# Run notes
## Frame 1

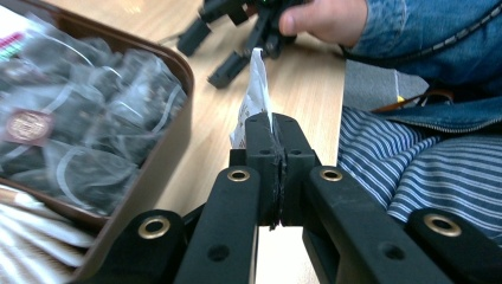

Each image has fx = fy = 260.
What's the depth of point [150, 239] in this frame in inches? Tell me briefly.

Point [150, 239] is at a depth of 2.2 inches.

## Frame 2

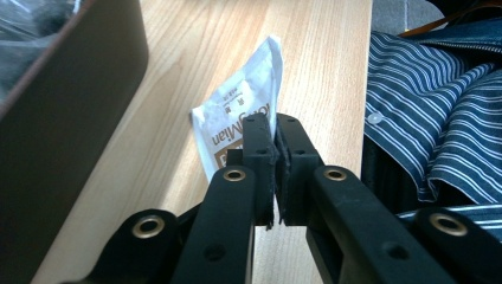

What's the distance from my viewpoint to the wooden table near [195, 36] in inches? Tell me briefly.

The distance from the camera to the wooden table near [195, 36] is 6.4 inches.

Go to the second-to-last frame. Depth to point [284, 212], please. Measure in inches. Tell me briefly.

The distance between the lens and point [284, 212] is 3.5 inches.

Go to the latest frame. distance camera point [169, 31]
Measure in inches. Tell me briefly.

Point [169, 31] has a depth from the camera of 6.3 inches.

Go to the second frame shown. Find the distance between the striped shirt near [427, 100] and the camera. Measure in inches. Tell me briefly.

The striped shirt near [427, 100] lies at roughly 7.7 inches from the camera.

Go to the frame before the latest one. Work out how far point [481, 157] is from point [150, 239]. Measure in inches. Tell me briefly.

The direct distance between point [481, 157] and point [150, 239] works out to 12.0 inches.

